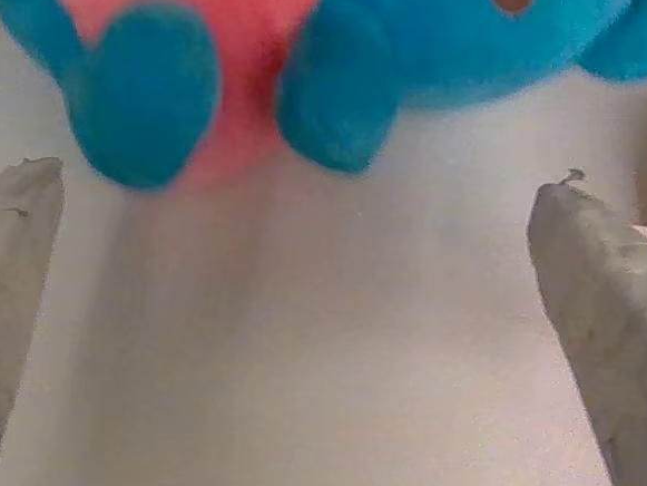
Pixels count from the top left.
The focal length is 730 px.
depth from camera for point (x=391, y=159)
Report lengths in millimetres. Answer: 240 mm
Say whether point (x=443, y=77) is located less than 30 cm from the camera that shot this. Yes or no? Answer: yes
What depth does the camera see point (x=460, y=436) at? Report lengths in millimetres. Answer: 210 mm
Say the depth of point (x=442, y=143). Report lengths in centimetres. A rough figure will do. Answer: 25 cm
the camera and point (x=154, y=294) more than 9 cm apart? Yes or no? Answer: yes
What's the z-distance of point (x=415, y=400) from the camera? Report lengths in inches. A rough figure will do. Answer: 8 in
